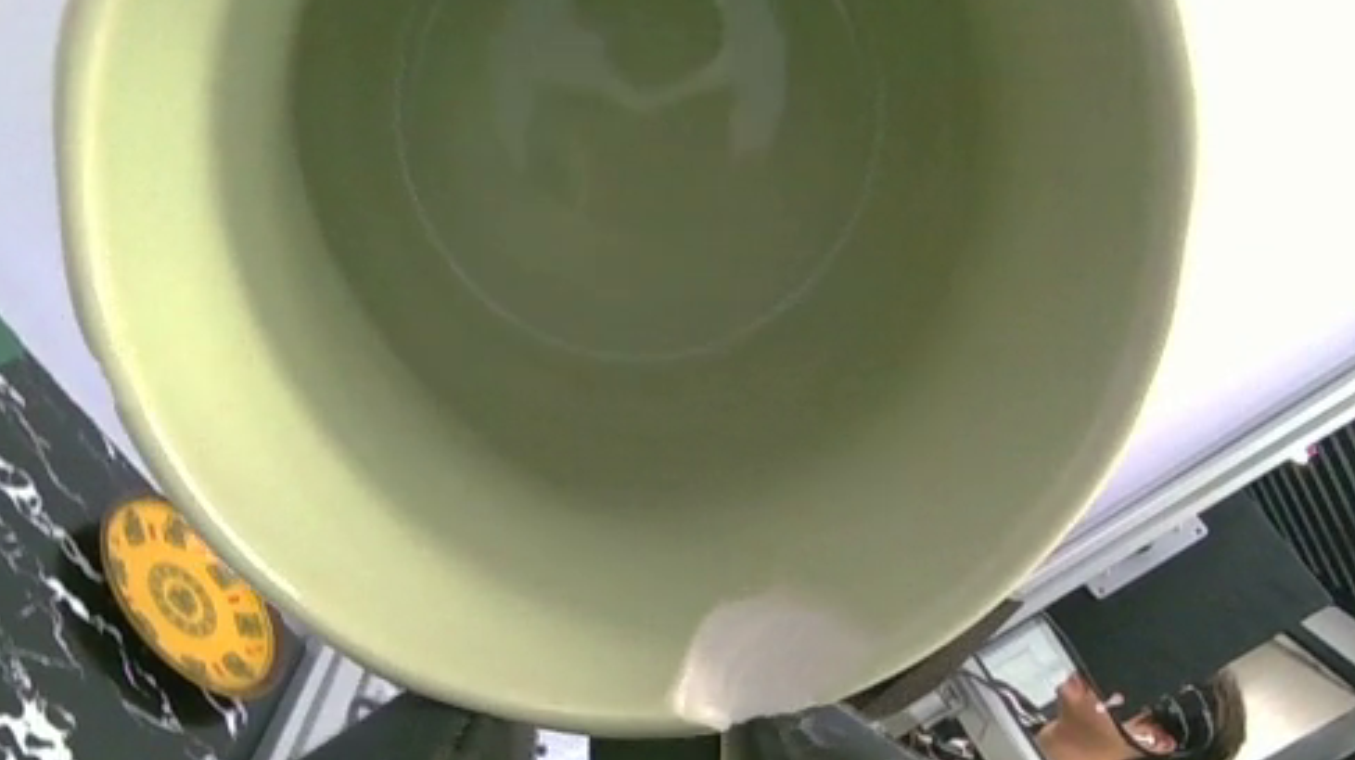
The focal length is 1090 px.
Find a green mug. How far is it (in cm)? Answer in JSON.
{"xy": [624, 235], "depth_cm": 13.6}
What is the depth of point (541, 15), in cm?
12.7
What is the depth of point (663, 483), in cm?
12.7
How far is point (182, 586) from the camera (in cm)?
69.5
